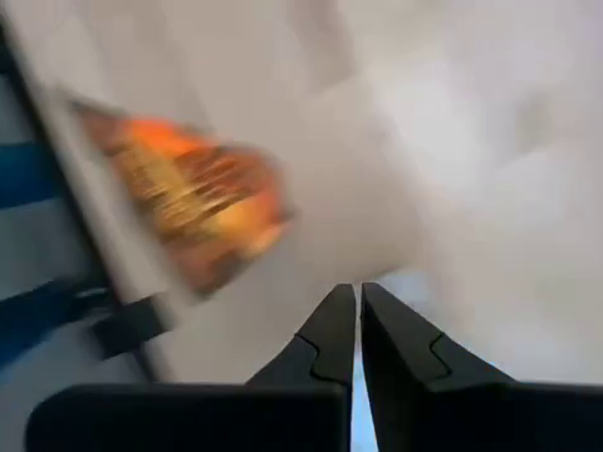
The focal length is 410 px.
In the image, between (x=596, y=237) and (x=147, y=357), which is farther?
(x=147, y=357)

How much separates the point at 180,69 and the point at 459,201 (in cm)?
17.6

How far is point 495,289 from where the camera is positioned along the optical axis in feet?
0.720

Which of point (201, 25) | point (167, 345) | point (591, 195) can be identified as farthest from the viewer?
point (167, 345)

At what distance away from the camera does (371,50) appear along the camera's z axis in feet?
0.720

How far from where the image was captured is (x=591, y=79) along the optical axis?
0.202 metres

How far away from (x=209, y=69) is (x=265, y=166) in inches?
2.54

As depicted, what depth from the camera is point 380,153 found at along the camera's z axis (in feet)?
0.734

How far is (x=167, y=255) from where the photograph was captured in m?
0.247

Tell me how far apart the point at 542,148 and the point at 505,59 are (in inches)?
2.00

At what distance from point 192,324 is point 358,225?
119 mm

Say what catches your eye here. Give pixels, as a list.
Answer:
- orange packet (191,199)

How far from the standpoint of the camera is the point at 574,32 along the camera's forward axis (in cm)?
20.1

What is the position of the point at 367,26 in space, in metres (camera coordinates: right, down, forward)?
(0.036, -0.108, 0.218)

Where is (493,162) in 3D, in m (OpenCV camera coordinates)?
(0.103, -0.034, 0.214)

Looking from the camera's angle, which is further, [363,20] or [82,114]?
[82,114]

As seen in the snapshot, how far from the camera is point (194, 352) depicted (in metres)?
0.254

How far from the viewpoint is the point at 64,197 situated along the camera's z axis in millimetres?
257
